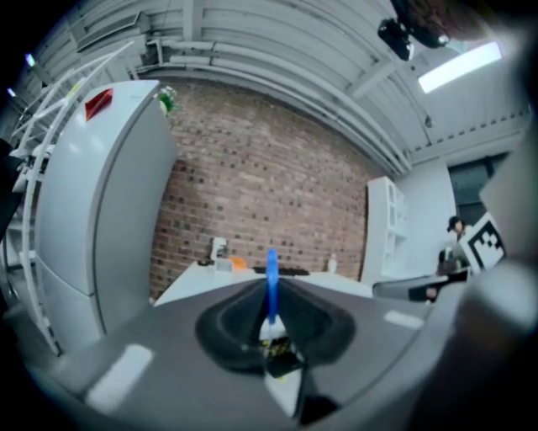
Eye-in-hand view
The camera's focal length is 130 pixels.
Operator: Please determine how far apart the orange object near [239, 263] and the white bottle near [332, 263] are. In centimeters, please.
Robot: 83.2 cm
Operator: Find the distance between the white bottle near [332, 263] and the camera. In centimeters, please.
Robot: 105.5 cm
